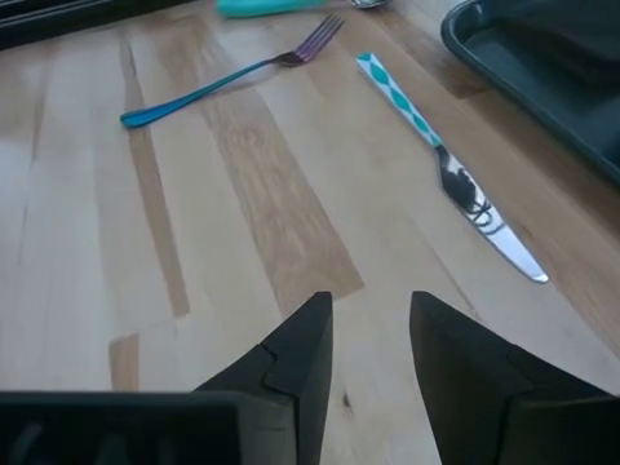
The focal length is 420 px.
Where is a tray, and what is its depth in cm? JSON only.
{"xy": [590, 115], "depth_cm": 28.3}
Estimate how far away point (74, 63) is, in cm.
38.6
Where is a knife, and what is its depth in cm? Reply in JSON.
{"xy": [461, 187], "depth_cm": 25.4}
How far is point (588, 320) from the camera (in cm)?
19.8
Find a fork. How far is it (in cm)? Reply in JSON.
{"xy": [300, 56], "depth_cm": 35.6}
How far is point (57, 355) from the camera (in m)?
0.207
